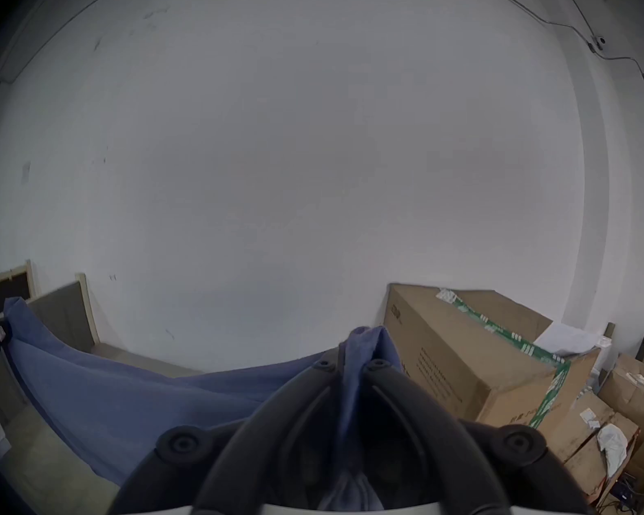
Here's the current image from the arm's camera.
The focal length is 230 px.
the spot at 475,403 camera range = 296 millimeters
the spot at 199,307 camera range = 857 millimeters
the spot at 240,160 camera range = 760 millimeters
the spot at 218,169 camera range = 763 millimeters
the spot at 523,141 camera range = 723 millimeters
